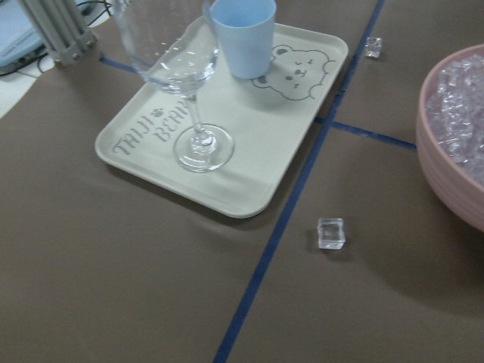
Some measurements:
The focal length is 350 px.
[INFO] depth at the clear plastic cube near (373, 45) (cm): 50
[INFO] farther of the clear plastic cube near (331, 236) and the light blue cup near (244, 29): light blue cup
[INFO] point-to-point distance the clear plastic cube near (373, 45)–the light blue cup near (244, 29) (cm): 20
